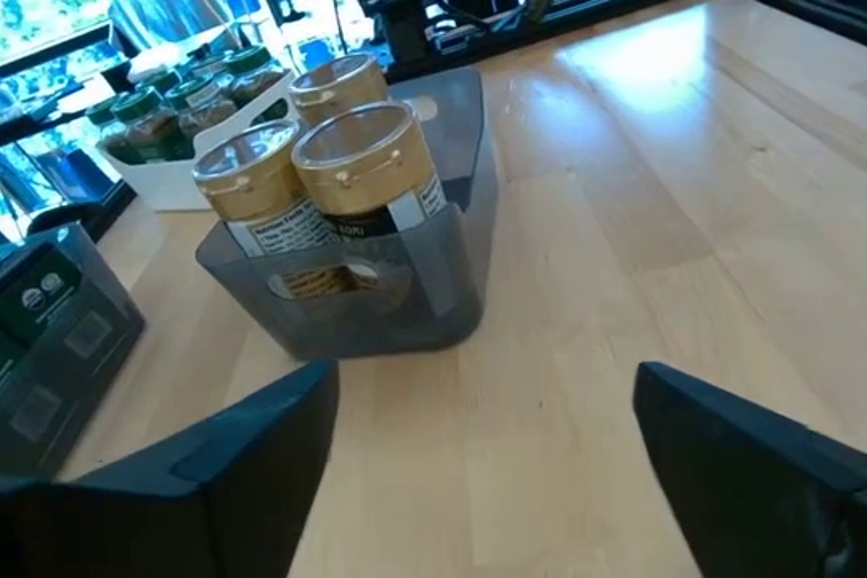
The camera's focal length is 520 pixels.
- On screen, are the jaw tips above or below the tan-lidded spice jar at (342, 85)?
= below
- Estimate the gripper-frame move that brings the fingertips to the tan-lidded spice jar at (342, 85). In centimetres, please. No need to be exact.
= left: 7, up: 7, forward: 22
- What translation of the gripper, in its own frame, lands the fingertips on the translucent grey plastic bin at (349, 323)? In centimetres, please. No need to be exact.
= left: 6, down: 5, forward: 15
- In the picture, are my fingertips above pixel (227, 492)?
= yes
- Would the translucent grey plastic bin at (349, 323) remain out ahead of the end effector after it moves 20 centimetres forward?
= no
